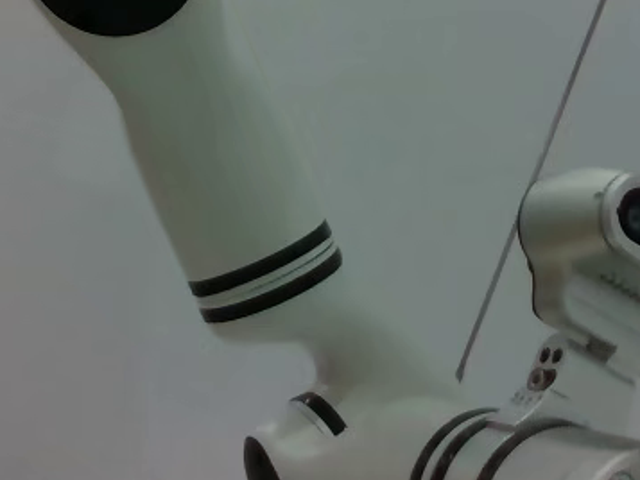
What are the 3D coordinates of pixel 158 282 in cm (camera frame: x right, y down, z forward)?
(-10.3, 2.7, 69.6)

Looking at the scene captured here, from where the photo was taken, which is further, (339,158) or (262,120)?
(339,158)

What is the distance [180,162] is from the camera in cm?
37.0

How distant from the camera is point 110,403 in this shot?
2.293 ft

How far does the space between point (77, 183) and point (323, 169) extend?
0.155 metres

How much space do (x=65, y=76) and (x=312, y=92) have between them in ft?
0.514

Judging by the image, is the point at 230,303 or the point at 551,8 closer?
the point at 230,303

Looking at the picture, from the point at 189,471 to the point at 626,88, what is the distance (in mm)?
373

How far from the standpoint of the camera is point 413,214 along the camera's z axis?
27.36 inches

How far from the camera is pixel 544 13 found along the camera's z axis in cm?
68.9

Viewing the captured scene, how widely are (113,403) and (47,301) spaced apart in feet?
0.252

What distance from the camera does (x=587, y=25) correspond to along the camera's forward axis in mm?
691

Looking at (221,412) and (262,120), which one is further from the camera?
(221,412)

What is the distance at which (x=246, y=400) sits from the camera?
0.702 m

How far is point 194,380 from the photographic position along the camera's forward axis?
0.700 meters

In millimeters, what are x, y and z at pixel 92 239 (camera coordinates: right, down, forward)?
(-144, -1, 694)

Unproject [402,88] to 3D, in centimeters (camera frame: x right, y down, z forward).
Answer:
(5.3, -9.7, 69.0)

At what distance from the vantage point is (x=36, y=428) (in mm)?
698

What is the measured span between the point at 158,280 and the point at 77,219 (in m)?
0.064

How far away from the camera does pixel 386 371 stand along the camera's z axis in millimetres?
398
